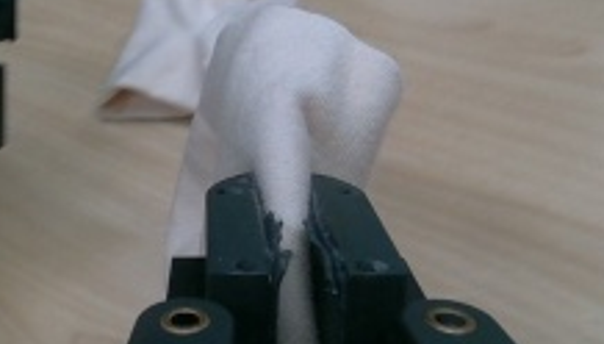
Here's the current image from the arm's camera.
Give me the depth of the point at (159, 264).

About 22.1 centimeters from the camera.

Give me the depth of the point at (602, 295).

About 19.9 centimeters from the camera.

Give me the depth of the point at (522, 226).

About 21.9 centimeters from the camera.

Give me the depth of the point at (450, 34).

About 29.5 centimeters from the camera.

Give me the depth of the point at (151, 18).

About 30.4 centimeters from the camera.

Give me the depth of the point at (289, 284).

About 9.0 centimeters from the camera.

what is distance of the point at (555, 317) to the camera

The camera is 19.5 centimeters from the point at (555, 317).

